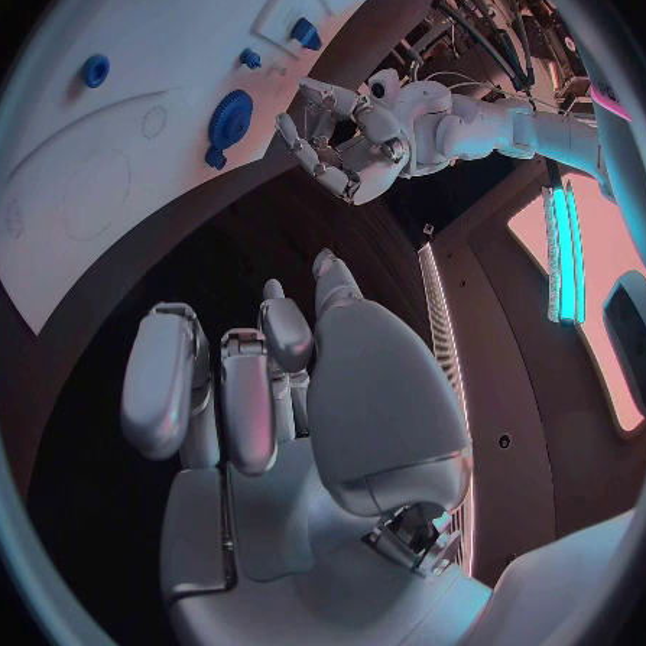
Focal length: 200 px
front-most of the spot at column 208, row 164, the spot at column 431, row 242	the spot at column 208, row 164
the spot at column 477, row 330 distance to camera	167 centimetres
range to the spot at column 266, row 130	26 centimetres
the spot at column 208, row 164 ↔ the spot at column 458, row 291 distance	267 centimetres
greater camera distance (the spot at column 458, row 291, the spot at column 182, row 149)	the spot at column 458, row 291
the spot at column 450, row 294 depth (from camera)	219 centimetres
